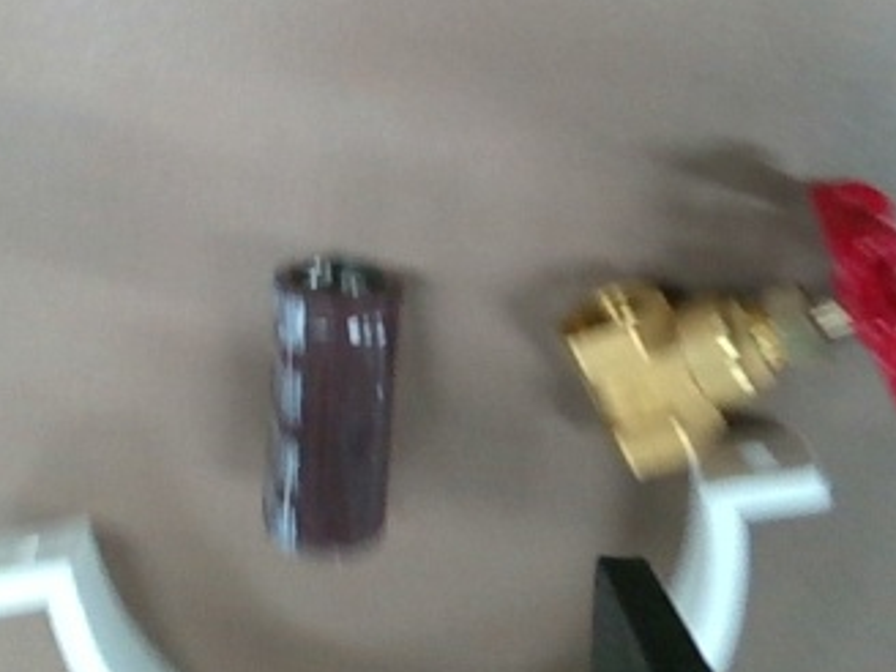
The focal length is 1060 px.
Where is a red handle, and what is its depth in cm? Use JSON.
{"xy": [883, 296], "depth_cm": 19.9}
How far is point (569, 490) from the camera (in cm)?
25.8
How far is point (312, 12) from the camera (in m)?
0.24
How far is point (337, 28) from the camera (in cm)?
23.7
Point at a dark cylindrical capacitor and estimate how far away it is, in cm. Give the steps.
Pixel: (331, 402)
Edge pixels: (325, 551), (340, 257)
Span in the image = sqrt((340 - 325)^2 + (551 - 257)^2) = 294 px
Physical span: about 6.7 cm
Distance from the camera = focal length * physical span / span in the image = 1060 * 6.7 / 294 = 24.2 cm
